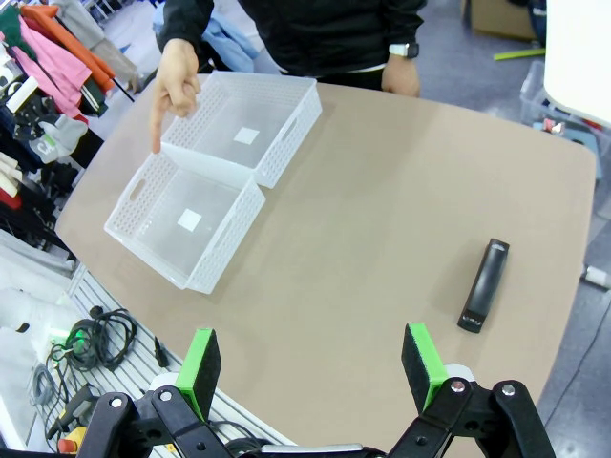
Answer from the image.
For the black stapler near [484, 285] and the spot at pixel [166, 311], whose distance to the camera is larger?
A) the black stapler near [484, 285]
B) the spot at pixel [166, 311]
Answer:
B
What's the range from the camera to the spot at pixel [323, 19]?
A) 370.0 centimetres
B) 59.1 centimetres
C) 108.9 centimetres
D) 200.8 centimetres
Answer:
B
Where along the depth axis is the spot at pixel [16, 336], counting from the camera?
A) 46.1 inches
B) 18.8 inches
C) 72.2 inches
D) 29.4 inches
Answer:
D
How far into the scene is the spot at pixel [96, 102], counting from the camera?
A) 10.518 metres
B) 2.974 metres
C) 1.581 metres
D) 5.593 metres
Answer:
C
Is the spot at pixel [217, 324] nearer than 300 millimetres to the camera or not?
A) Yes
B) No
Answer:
B
